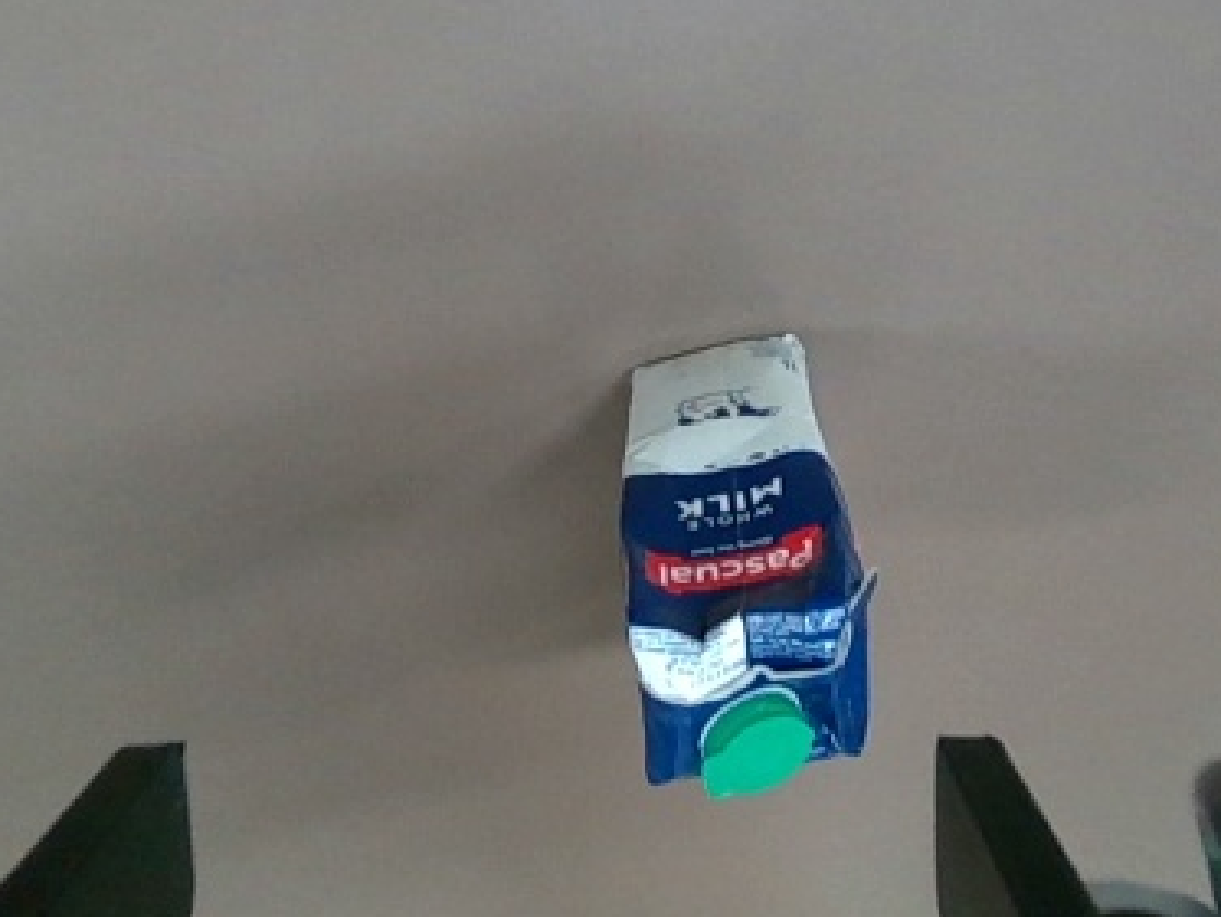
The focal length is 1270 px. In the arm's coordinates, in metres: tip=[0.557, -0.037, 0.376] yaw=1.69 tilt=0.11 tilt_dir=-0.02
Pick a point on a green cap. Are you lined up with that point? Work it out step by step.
Green cap: at (757, 738)
Where the gripper would land: (623, 240)
Offset right in the picture ≈ 0.041 m
Offset up in the picture ≈ -0.111 m
Picture right, in the arm's axes = (cos(yaw), sin(yaw)) = (cos(1.69), sin(1.69)) = (-0.119, 0.993)
Picture up, in the arm's axes = (-sin(yaw), cos(yaw)) = (-0.993, -0.119)
Move = offset right × picture right + offset up × picture up = 0.041 × (-0.119, 0.993) + (-0.111) × (-0.993, -0.119) = (0.105, 0.054) m
New position = tip + move = (0.557, -0.037) + (0.105, 0.054) = (0.662, 0.017) m
Length of the move = √(0.105² + 0.054²) = 0.118 m
Lined up (within 0.02 m)? 0.118 ≥ 0.02, so no
